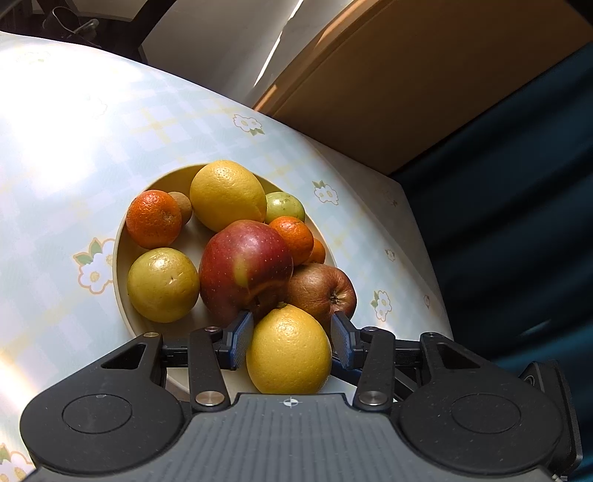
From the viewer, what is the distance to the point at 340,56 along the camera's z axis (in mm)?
312

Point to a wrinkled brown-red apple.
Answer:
[322,289]

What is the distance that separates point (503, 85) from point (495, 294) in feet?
1.37

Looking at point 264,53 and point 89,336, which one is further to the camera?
point 264,53

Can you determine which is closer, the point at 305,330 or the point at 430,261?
the point at 305,330

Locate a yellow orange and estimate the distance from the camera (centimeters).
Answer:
(289,349), 14.8 centimeters

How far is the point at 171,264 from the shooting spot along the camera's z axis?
5.72 inches

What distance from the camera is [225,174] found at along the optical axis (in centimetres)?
19.0

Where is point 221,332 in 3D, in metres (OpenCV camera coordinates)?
(-0.029, 0.032, 0.105)

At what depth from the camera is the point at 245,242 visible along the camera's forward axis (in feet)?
0.52

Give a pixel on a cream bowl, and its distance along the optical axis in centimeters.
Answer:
(122, 237), 15.1 centimeters

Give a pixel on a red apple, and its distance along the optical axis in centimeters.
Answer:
(245, 267), 15.3 centimeters

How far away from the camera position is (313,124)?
0.42 meters

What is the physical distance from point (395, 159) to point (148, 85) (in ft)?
1.56

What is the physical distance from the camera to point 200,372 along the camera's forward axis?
71 millimetres

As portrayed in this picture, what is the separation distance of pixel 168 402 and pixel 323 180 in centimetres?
35.6

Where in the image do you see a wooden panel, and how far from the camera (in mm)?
[408,74], 337 mm

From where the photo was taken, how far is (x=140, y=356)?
3.23 inches

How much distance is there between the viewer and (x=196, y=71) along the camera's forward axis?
0.80 meters

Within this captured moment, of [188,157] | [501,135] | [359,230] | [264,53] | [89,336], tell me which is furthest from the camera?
[264,53]

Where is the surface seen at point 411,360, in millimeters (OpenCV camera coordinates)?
(44, 41, 90)

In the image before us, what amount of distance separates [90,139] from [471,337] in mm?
694
